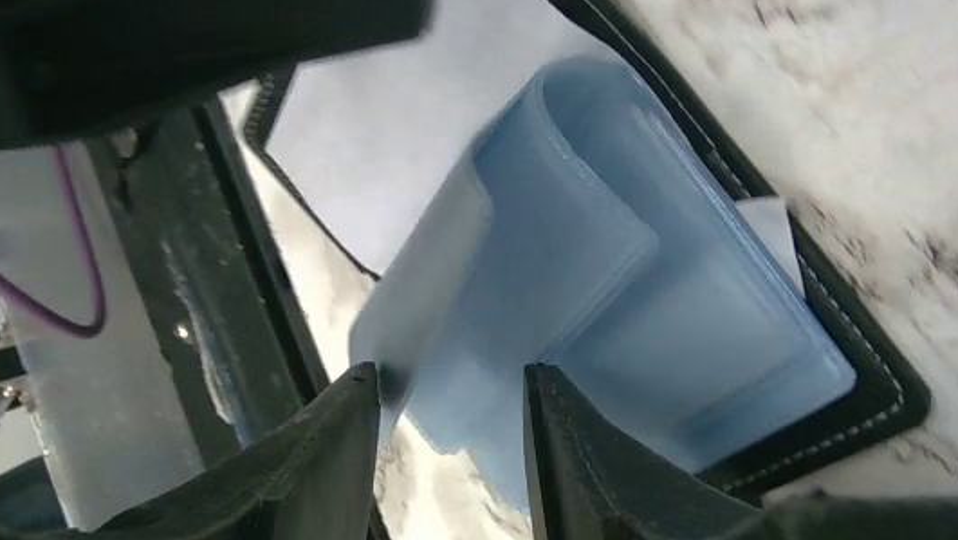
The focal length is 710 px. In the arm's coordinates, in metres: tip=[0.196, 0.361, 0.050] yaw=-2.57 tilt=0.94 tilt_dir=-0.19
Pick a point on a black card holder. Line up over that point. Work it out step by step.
Black card holder: at (886, 403)
Where the gripper would land: (481, 368)
Error right in the image ≈ 0.073 m
Error up in the image ≈ 0.006 m (as if seen from straight overhead; perspective puts the point's pixel below the landing spot)
Image right, in the arm's axes = (cos(yaw), sin(yaw)) = (cos(-2.57), sin(-2.57)) = (-0.841, -0.541)
Image up, in the arm's axes = (-sin(yaw), cos(yaw)) = (0.541, -0.841)
Move = error right · image right + error up · image up = 0.073 · (-0.841, -0.541) + 0.006 · (0.541, -0.841) = (-0.058, -0.045) m
Goal = tip + move = (0.196, 0.361) + (-0.058, -0.045) = (0.138, 0.316) m
Length of the move = √((-0.058)² + (-0.045)²) = 0.073 m
Already lined up (within 0.02 m)? 0.073 ≥ 0.02, so no
